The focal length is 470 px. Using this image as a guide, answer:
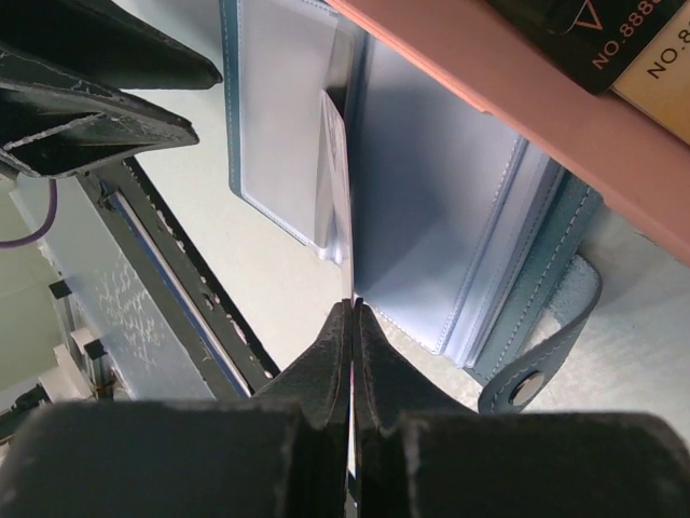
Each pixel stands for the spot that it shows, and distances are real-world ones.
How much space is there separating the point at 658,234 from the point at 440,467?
0.058 meters

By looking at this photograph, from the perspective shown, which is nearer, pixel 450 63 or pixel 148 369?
pixel 450 63

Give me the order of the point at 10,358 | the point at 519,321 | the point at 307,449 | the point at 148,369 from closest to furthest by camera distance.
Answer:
the point at 307,449
the point at 519,321
the point at 148,369
the point at 10,358

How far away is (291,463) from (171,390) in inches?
21.31

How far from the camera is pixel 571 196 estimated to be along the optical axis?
0.115 metres

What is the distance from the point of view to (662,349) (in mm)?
117

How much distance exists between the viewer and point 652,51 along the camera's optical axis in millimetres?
86

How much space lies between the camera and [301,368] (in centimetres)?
9.3

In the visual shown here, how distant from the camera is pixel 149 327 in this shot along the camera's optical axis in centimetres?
48.0

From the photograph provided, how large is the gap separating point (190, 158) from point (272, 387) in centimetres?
22.1

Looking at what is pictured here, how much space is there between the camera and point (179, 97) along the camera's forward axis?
25.3cm

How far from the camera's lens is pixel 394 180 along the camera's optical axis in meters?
0.147

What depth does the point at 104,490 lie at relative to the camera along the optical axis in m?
0.030

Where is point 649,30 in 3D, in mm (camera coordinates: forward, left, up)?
(85, -57, 43)

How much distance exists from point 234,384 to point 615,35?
33.4 cm

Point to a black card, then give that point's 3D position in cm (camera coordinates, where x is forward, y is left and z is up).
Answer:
(587, 32), at (9.2, -4.9, 4.6)

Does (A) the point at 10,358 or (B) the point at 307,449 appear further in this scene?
(A) the point at 10,358

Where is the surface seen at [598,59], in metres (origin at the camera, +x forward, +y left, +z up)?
(0.092, -0.052, 0.040)
